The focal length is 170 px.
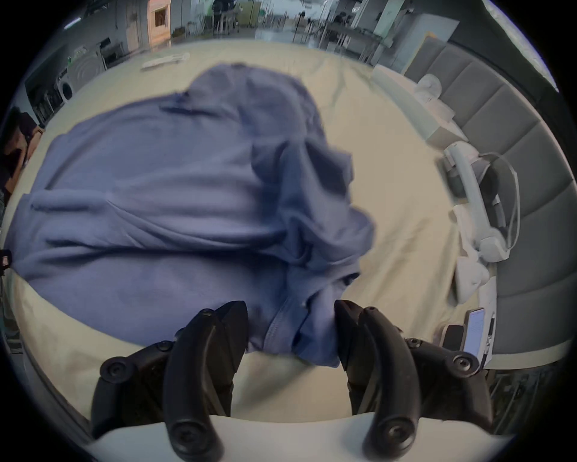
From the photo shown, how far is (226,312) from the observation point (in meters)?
0.087

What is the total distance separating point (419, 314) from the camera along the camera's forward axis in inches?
4.88

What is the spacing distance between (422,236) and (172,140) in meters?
0.302

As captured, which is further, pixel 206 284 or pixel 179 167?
pixel 179 167

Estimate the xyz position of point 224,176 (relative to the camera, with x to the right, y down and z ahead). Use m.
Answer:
(-0.053, -0.046, 0.131)

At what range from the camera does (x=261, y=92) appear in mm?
155

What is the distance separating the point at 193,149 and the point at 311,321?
17.9cm

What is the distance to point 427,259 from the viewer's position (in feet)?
0.499

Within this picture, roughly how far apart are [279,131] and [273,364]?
194 millimetres

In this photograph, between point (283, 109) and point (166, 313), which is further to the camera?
point (283, 109)

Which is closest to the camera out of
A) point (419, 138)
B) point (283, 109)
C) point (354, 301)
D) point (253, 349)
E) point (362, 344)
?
point (362, 344)

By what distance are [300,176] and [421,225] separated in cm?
16.8

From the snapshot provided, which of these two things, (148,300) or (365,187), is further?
(365,187)

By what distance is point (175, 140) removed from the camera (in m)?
0.140

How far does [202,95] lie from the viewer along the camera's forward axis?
6.10 inches

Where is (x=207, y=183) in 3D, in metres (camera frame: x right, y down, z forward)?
(-0.067, -0.039, 0.128)

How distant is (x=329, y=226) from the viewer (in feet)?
0.351

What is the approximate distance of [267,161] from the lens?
0.444 feet

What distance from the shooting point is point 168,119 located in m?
0.149

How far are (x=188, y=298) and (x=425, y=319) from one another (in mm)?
211

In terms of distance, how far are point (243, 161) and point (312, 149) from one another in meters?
0.064

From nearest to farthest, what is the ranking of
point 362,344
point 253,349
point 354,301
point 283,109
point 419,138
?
1. point 362,344
2. point 253,349
3. point 354,301
4. point 283,109
5. point 419,138

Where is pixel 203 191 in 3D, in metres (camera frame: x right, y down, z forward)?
(-0.069, -0.032, 0.126)
